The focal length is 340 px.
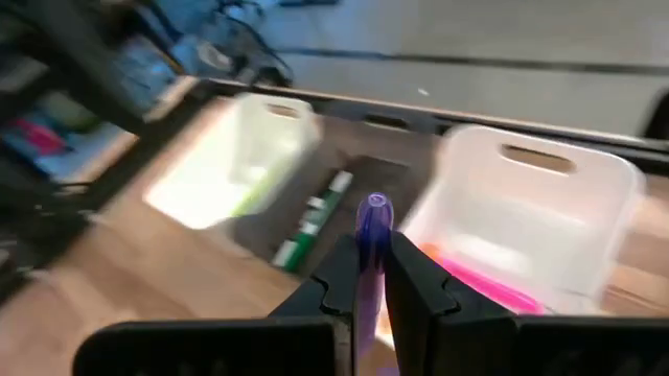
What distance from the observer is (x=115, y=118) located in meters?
0.142

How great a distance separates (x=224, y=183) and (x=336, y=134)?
187 millimetres

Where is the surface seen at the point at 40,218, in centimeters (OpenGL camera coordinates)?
(-45.2, -4.7, -50.3)

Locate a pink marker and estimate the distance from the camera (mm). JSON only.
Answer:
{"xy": [483, 281], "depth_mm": 281}

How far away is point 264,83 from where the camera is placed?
613 mm

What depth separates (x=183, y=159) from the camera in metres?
0.431

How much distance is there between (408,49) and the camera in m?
2.229

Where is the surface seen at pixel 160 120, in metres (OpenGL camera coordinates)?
(-0.360, 0.134, -0.673)

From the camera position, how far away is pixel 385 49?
2.313 m

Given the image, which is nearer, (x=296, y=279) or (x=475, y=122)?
(x=296, y=279)

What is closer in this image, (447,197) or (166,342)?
(166,342)

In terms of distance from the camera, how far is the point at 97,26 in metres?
0.158

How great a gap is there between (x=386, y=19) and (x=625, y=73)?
1609 millimetres

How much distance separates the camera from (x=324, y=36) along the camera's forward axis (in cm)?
275.7

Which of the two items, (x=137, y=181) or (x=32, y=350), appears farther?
(x=137, y=181)

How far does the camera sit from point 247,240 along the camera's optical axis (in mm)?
324

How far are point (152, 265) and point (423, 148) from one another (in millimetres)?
377

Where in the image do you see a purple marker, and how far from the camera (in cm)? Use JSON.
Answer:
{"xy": [370, 235], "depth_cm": 9.2}

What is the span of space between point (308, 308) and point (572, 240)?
0.302 m
